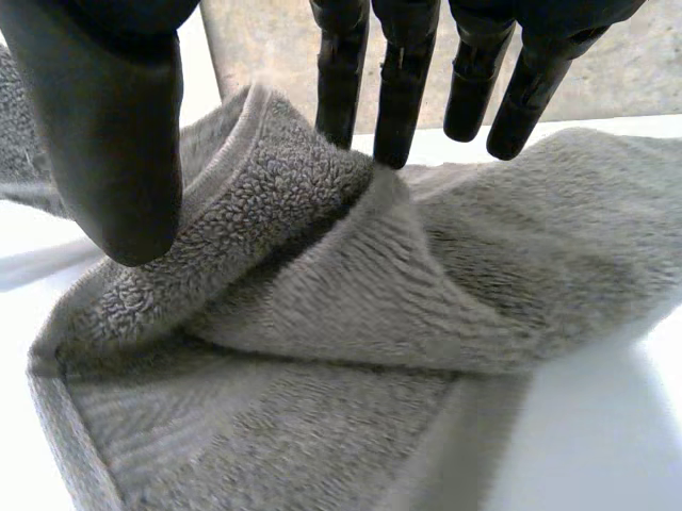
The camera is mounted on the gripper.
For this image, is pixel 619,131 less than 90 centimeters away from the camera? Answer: yes
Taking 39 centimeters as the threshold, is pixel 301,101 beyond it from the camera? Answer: yes
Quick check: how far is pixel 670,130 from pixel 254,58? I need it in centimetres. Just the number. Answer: 69.2
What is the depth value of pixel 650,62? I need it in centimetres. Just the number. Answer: 51.4
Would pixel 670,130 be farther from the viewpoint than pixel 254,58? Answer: no
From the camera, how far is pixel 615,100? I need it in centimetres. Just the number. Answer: 54.7
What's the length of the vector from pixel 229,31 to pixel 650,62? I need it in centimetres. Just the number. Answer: 71.0
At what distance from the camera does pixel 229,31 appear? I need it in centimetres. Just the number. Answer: 83.0
